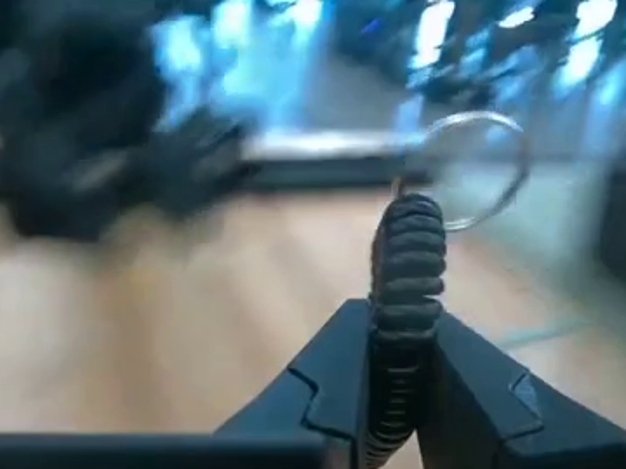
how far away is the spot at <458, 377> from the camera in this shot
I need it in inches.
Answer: approx. 2.9 in
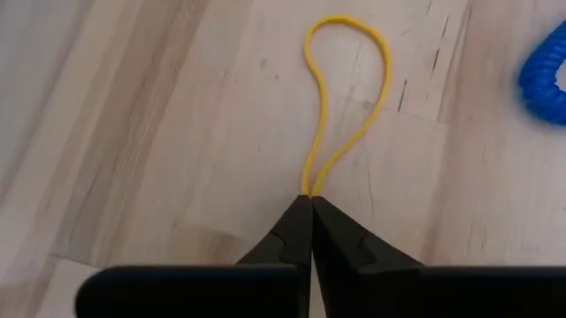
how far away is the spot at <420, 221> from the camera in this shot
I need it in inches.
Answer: approx. 4.2 in
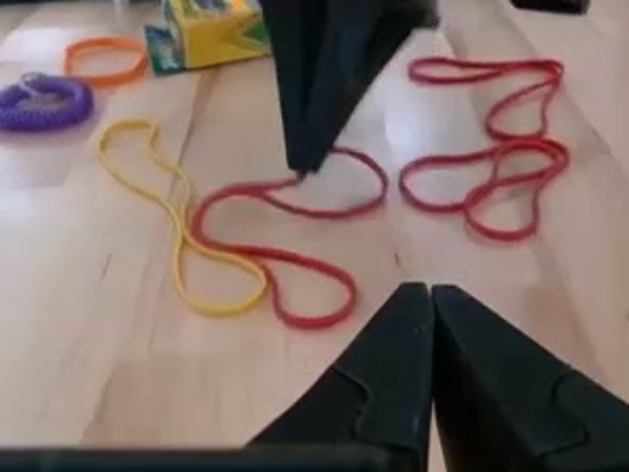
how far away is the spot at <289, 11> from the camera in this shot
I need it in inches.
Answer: approx. 9.3 in
